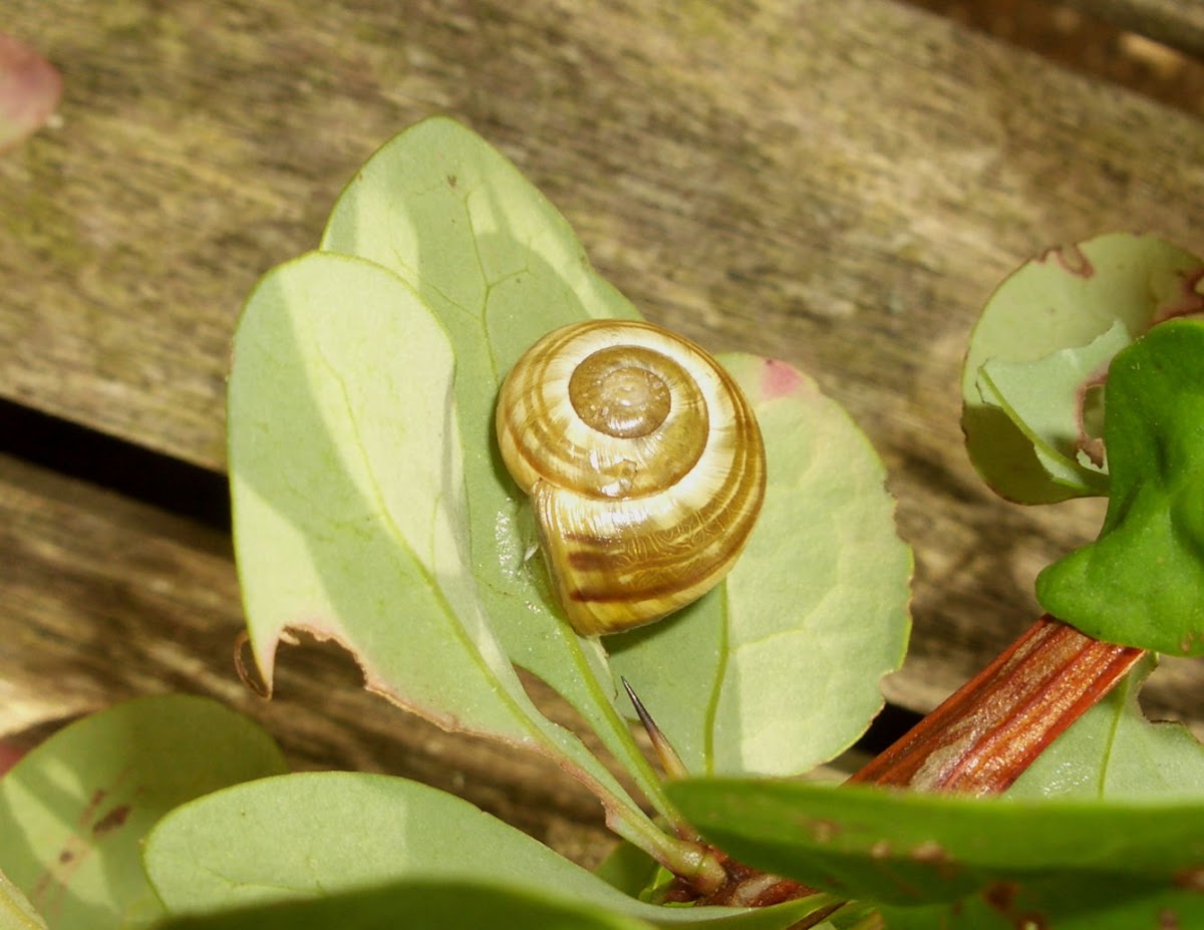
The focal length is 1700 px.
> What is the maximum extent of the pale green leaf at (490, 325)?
1.7 in
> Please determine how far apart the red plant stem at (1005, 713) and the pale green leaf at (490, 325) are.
1.5 in
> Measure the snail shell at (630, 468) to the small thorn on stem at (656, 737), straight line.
0.8 in
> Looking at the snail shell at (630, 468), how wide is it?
0.7 in
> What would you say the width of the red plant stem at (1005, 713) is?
0.2 in
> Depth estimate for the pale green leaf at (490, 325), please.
4.1 in
